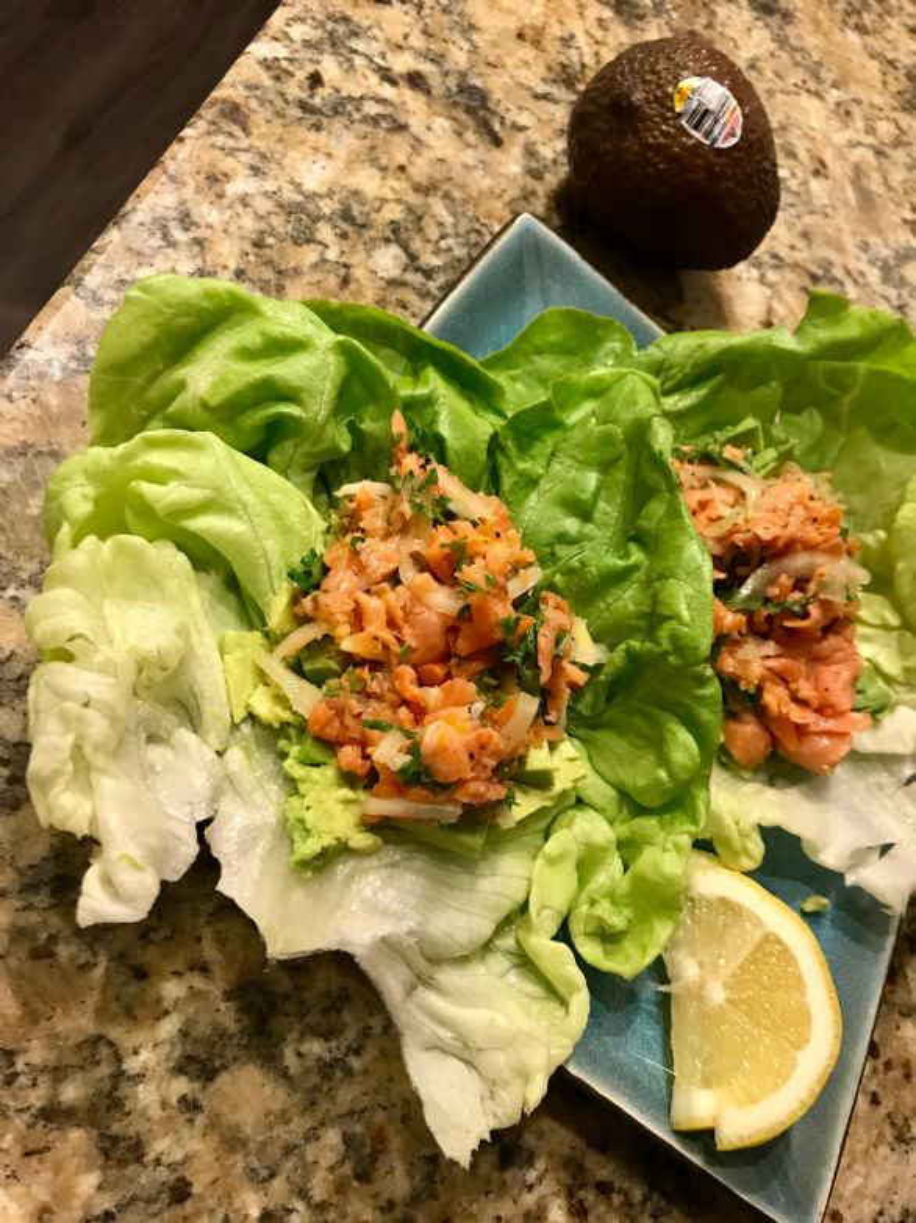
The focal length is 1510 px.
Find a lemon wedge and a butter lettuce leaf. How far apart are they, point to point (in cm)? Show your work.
Lemon wedge: pixel (746, 1009), depth ≈ 35.7 cm
Butter lettuce leaf: pixel (646, 637), depth ≈ 35.2 cm
Gap in the image plane ≈ 9.1 cm
Depth gap = 35.7 - 35.2 = 0.5 cm
Distance = √(gap in the image plane² + depth gap²) = √(9.1² + 0.5²) = 9.1 cm
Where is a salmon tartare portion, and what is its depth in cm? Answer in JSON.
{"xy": [433, 645], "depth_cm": 33.2}
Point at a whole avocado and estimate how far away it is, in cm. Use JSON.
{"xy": [672, 160], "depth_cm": 41.0}
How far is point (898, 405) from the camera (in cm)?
39.7
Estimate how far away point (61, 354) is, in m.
0.376
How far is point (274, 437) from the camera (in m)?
0.344
